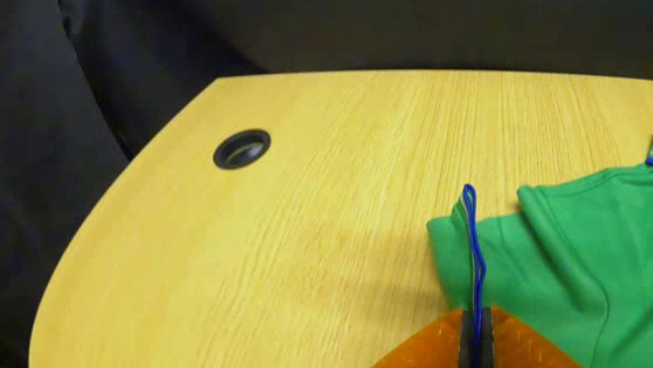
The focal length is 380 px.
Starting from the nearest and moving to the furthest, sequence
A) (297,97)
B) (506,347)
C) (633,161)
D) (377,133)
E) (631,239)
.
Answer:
(506,347) → (631,239) → (633,161) → (377,133) → (297,97)

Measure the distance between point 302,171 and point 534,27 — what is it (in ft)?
0.821

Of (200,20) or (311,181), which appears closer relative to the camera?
(311,181)

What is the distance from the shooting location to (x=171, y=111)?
0.524 metres

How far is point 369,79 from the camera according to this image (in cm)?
36.5

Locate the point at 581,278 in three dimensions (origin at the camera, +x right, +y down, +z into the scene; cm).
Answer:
(12.0, 5.7, 14.7)

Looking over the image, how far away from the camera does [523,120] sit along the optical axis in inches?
10.18

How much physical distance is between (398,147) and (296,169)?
0.079m

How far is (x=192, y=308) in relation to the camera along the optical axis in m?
0.217

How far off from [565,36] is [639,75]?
0.095m

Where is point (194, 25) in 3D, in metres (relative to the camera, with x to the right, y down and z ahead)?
(-0.180, -0.201, 0.400)

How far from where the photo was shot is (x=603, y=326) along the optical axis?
12.7 centimetres

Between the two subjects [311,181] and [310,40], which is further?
[310,40]

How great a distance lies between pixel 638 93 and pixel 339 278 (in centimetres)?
31.4

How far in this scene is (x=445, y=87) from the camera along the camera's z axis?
32.1cm

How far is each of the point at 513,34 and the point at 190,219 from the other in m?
0.332

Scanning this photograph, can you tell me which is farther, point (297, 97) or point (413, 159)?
point (297, 97)

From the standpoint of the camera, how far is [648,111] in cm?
22.1

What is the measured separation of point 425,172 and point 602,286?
0.141 metres

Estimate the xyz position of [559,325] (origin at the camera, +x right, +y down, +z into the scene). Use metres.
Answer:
(0.101, 0.079, 0.139)

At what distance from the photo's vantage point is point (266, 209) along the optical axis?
0.262 metres

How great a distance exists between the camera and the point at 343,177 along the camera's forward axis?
10.40 inches

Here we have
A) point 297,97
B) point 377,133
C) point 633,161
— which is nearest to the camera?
point 633,161
